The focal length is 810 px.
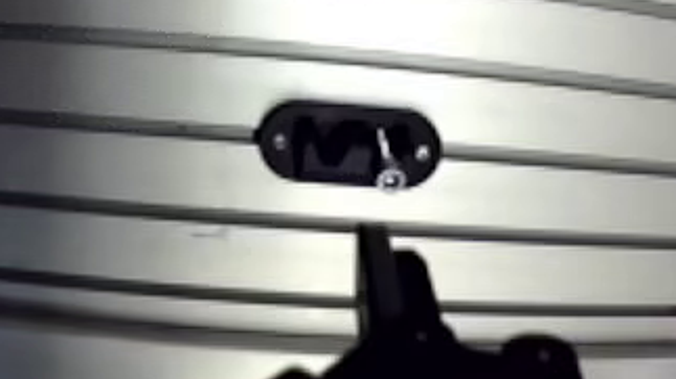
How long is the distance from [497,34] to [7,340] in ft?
1.148

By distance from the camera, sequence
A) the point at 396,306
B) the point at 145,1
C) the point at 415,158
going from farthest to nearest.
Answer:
the point at 415,158
the point at 145,1
the point at 396,306

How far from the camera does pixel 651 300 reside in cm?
51.6

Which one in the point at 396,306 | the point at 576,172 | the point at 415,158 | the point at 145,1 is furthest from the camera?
the point at 576,172

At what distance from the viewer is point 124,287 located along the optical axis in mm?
478

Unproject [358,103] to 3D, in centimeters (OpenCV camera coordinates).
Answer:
(1.2, -4.9, 45.5)

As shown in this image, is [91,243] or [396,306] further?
[91,243]

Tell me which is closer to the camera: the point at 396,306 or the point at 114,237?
the point at 396,306

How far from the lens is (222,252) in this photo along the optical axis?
47.3cm

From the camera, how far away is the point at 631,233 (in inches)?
19.72

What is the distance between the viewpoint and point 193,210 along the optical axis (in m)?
0.468

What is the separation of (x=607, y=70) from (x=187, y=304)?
0.293 meters

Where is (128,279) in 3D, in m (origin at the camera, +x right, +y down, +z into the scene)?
(-0.127, 0.056, 0.477)

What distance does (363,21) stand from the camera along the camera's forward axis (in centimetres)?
44.1

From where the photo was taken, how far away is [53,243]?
0.461m

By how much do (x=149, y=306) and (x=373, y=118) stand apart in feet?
0.584

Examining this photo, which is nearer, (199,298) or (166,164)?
(166,164)

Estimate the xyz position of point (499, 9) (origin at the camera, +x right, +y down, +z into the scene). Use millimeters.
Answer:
(93, -102, 447)

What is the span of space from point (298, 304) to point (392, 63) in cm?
15.7

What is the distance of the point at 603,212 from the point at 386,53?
0.572ft

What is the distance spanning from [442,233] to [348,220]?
0.193ft

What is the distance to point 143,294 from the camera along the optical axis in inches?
18.85

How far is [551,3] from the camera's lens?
0.448m
